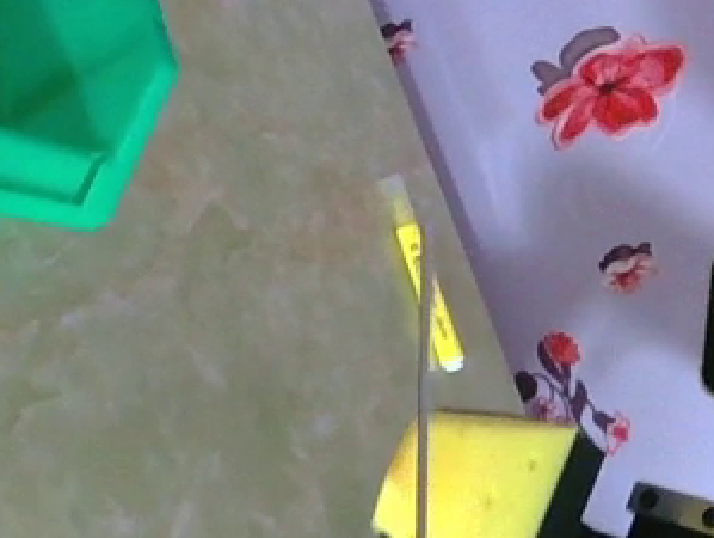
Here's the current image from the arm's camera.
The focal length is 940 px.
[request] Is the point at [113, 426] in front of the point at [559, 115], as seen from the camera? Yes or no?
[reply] yes
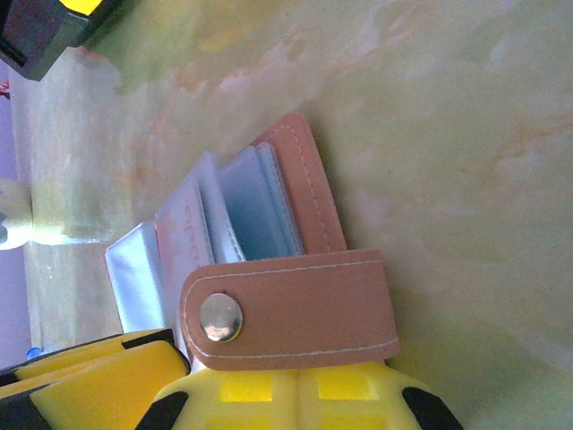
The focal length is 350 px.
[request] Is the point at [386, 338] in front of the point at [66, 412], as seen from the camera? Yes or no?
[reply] yes
